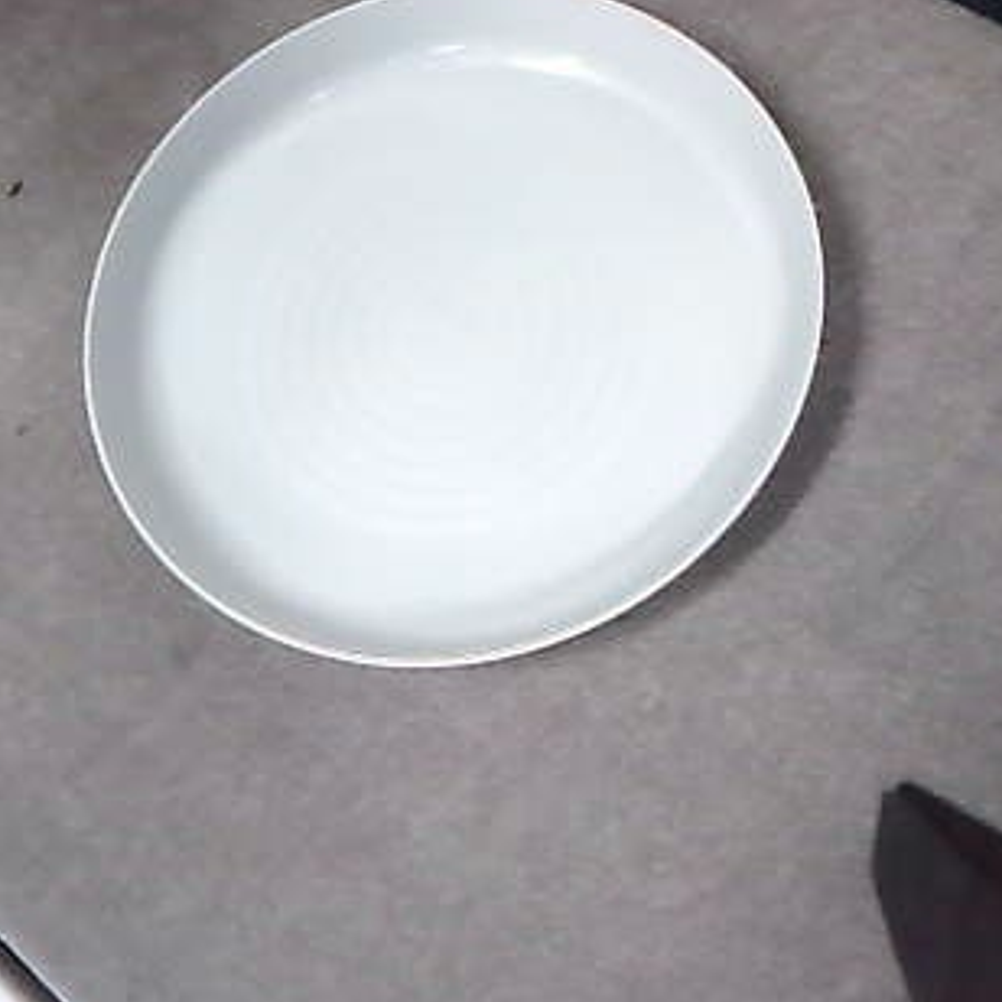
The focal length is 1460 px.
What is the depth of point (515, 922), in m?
0.33
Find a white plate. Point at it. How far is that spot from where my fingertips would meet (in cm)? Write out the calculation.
Where the fingertips would meet: at (346, 836), depth ≈ 12.3 cm
White plate: at (457, 310), depth ≈ 37.6 cm
Forward = object depth - fingertip depth = 37.6 - 12.3 = 25.3 cm
Right of the fingertips ≈ 3.0 cm
Down from the fingertips ≈ -7.4 cm
Straight-line distance = sqrt(forward^2 + right^2 + down^2) = sqrt(25.3^2 + 3.0^2 + (-7.4)^2) = 26.5 cm
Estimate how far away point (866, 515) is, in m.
0.34
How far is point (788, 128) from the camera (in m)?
0.37
